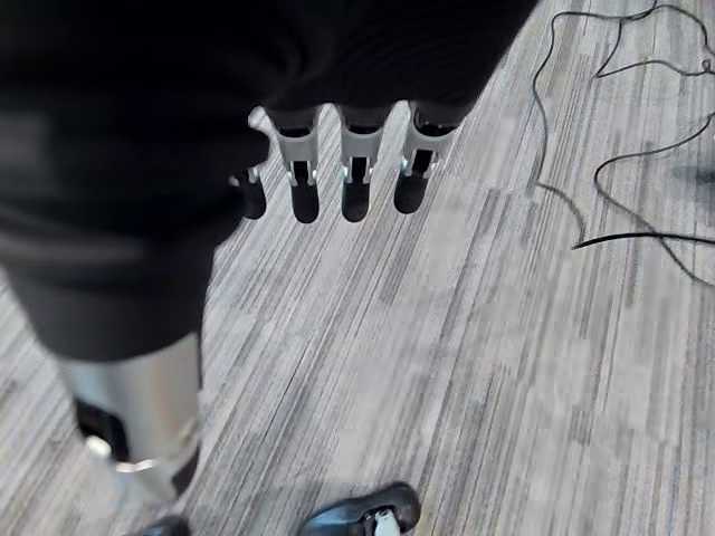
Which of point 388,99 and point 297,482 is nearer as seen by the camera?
point 388,99

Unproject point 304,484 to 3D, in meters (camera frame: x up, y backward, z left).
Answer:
(-0.267, -0.477, 0.061)

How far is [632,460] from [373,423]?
14.24 inches

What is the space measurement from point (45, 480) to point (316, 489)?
375 mm

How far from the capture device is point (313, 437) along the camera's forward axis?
493mm

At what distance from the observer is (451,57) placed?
0.064m

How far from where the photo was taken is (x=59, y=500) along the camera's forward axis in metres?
0.471

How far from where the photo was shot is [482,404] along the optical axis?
0.509m

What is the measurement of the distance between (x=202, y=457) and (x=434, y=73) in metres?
0.543

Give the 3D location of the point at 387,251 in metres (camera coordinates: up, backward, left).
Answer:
(0.061, -0.574, -0.063)

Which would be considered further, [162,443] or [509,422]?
[509,422]

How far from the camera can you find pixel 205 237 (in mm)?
56

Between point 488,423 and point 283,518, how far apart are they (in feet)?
1.020

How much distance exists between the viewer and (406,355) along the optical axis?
20.75 inches

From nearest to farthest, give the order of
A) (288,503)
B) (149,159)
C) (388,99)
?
1. (149,159)
2. (388,99)
3. (288,503)

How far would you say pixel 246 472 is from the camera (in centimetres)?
47.9

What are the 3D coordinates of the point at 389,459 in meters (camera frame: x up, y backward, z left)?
(-0.239, -0.488, -0.056)

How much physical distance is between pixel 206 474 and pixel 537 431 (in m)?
0.467

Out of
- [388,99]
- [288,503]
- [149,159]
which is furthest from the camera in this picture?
[288,503]

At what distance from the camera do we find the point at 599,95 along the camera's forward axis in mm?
727

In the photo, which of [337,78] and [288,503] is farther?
[288,503]

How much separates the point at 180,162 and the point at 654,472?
2.209ft

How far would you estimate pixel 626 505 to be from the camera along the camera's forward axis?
467 millimetres
